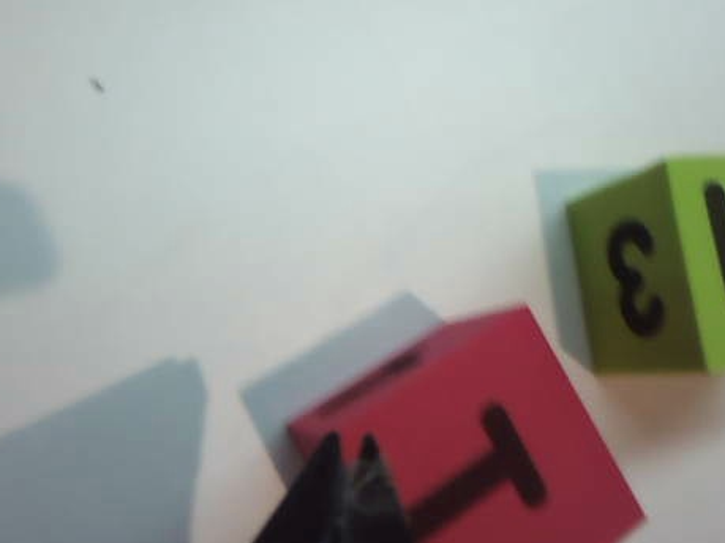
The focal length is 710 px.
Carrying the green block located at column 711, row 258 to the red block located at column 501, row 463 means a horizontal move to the left in the frame.
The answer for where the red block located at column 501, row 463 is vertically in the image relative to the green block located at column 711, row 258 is down.
